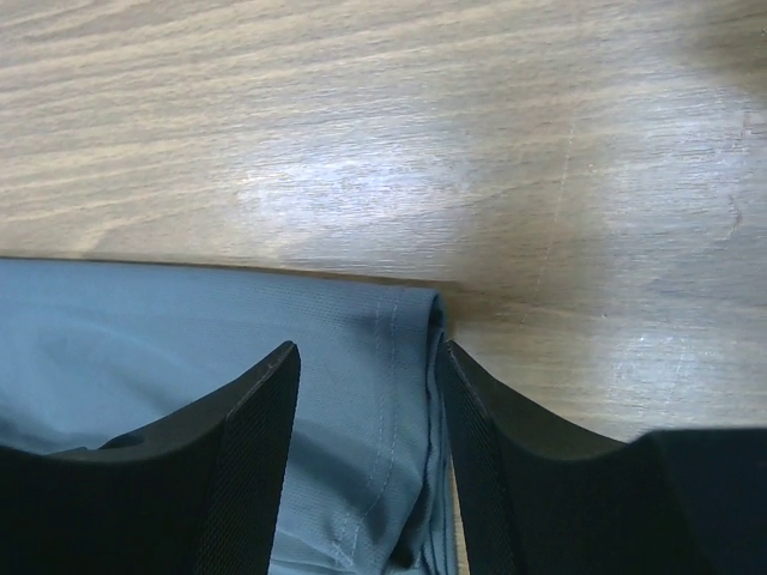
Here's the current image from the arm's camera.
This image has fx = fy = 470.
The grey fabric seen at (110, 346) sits 0.153 m from the gripper's fingertips.
